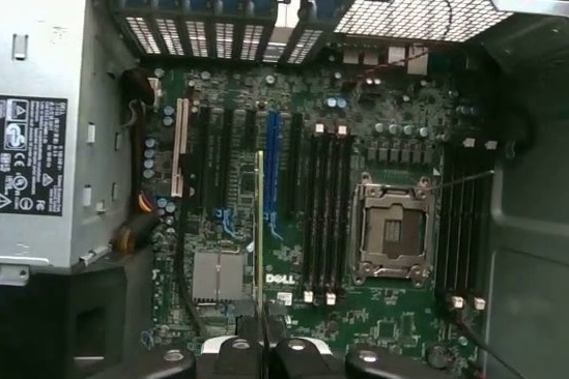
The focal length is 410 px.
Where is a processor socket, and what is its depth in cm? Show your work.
Pixel: (393, 214)
Edges: (390, 276), (394, 185)
Apparent size = sqrt((394 - 390)^2 + (276 - 185)^2) = 91 px
Physical size: about 8.3 cm
Distance from the camera = focal length * physical size / apparent size = 410 * 8.3 / 91 = 37.4 cm
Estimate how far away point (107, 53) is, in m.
0.27
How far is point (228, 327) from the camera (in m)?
0.36
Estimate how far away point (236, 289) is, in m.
0.36
